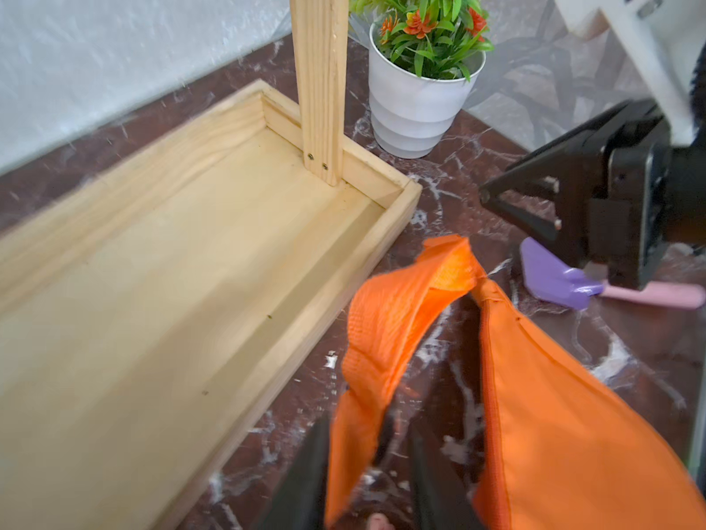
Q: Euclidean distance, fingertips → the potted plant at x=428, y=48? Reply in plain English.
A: 305 mm in a straight line.
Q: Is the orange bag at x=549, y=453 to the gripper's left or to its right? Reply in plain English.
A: Looks like right.
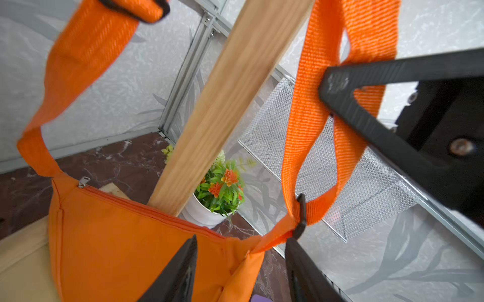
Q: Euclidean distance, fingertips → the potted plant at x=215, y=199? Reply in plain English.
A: 244 mm in a straight line.
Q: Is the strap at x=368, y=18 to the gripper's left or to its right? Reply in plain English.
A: Looks like right.
